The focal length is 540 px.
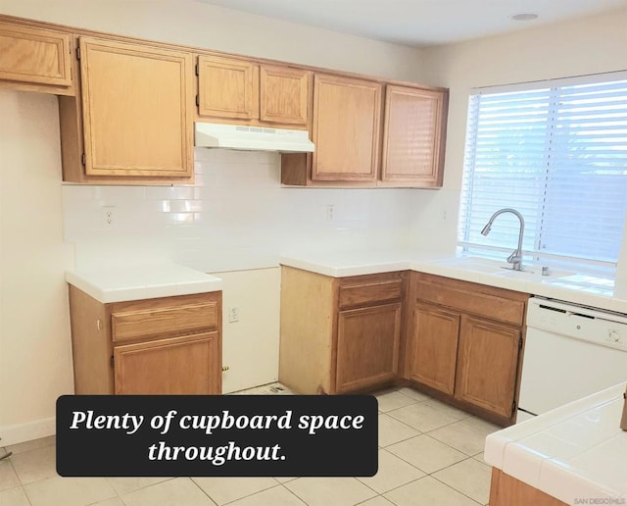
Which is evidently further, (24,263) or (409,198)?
(409,198)

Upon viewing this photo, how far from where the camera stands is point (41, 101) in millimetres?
2701

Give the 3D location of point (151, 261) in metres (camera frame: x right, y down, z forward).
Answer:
(-0.95, 0.05, 3.13)

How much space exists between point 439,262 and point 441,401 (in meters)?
0.92

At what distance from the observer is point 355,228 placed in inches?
157

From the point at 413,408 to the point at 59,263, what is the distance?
7.50ft

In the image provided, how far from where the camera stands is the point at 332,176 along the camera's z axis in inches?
134

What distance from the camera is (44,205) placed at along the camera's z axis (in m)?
2.78

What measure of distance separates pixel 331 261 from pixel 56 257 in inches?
62.9

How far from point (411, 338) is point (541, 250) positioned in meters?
1.03

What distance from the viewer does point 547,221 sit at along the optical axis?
11.4 ft

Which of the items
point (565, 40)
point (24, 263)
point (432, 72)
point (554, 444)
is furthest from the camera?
point (432, 72)

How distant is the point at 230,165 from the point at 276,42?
83cm

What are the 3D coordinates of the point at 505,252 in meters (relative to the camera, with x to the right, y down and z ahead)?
(1.33, 0.00, 3.72)

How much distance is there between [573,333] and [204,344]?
189 centimetres

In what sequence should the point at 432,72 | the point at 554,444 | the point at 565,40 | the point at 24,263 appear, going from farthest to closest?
the point at 432,72, the point at 565,40, the point at 24,263, the point at 554,444

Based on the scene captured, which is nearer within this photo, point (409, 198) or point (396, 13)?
point (396, 13)

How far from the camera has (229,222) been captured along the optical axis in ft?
11.1

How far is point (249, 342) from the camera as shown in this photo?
358 cm

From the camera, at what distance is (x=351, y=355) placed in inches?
134

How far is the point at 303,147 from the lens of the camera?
123 inches

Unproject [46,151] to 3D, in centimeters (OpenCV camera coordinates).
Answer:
(-137, -52, 275)

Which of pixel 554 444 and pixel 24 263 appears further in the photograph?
pixel 24 263
